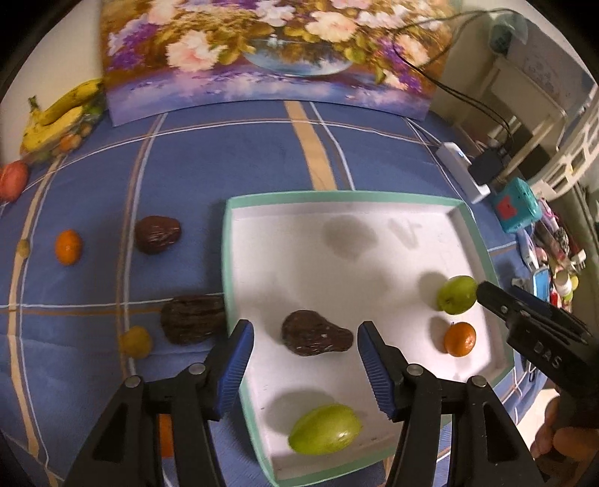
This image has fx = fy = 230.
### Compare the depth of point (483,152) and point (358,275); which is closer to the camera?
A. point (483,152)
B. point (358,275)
B.

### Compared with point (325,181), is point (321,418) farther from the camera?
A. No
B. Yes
A.

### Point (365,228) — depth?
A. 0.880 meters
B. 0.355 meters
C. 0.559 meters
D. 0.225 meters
D.

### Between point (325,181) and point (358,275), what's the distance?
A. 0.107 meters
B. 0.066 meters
A.

